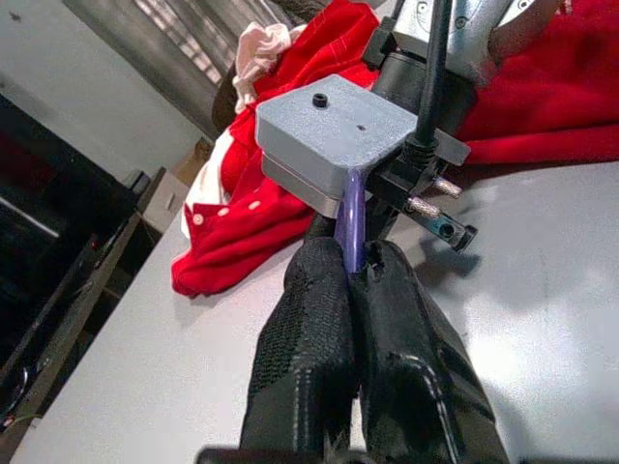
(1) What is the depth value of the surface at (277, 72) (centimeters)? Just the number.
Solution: 60.5
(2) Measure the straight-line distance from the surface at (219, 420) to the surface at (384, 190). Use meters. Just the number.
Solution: 0.220
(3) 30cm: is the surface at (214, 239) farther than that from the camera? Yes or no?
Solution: Yes.
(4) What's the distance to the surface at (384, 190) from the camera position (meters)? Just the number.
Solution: 0.150
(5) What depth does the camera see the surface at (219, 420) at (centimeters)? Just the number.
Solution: 28.1
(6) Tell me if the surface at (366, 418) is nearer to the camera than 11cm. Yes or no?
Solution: Yes.
